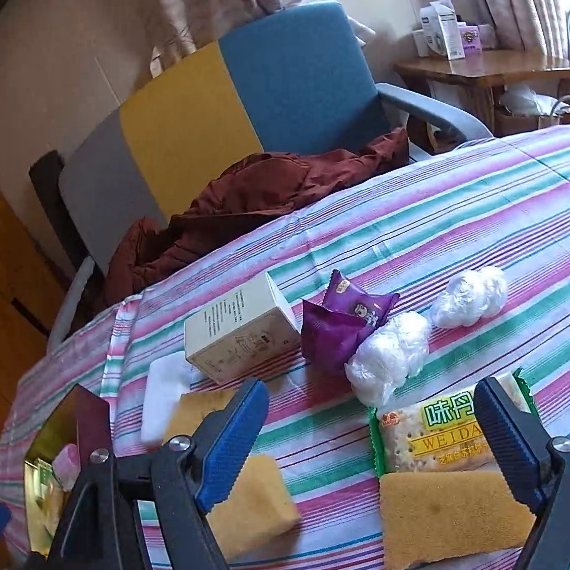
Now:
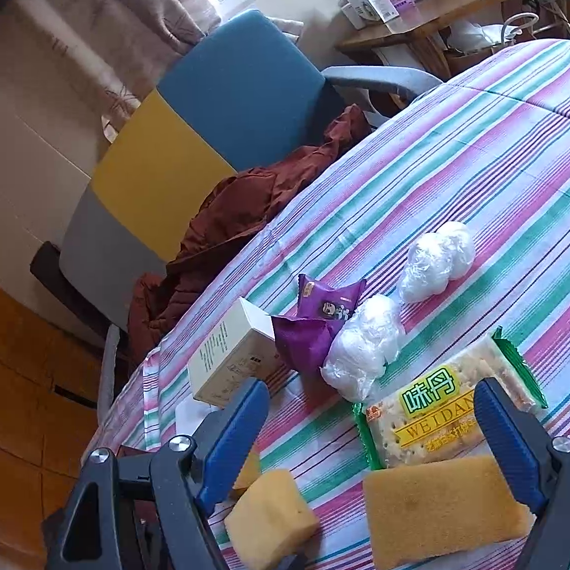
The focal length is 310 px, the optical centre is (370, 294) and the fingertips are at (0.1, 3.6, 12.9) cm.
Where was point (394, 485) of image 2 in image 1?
[416, 488]
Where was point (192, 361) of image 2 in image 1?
[184, 320]
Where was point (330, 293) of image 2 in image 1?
[365, 297]
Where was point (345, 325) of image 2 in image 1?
[379, 330]
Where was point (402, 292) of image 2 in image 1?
[440, 315]
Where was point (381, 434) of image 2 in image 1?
[395, 441]
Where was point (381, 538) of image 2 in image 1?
[397, 536]
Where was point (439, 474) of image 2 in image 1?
[462, 482]
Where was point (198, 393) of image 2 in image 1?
[192, 356]
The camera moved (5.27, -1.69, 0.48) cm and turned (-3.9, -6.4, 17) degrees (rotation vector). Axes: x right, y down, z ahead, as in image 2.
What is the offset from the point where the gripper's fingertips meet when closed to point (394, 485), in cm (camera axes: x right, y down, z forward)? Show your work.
Same point in image 1: (416, 488)
Lens distortion: too large to triangulate
Depth by eye ~ 12.9 cm
Right of the camera ~ 1.2 cm
Down from the camera ~ 9.2 cm
From the fingertips = (right, down, depth) - fingertips = (1.2, 9.2, 12.9) - (0.1, 3.6, 12.9) = (1.1, 5.6, 0.0) cm
Between the fingers? no
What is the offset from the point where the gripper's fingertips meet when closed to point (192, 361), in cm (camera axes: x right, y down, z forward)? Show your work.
Same point in image 1: (184, 320)
Lens distortion: too large to triangulate
Depth by eye ~ 26.7 cm
Right of the camera ~ -17.6 cm
Down from the camera ~ 6.7 cm
From the fingertips = (right, down, depth) - fingertips = (-17.6, 6.7, 26.7) - (0.1, 3.6, 12.9) = (-17.7, 3.1, 13.8) cm
Between the fingers? no
